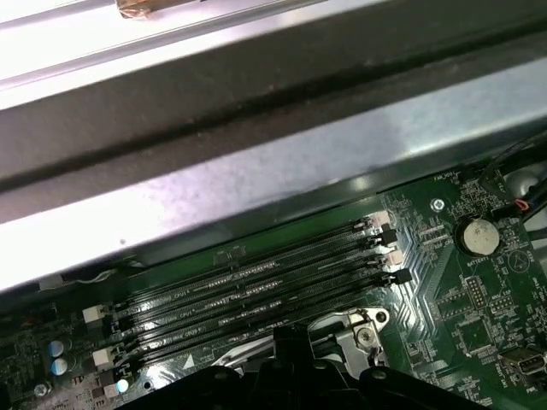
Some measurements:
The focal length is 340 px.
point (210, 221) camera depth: 0.04 m
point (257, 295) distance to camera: 0.18 m
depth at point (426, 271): 0.18 m
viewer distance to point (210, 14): 0.22 m
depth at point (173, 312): 0.18 m
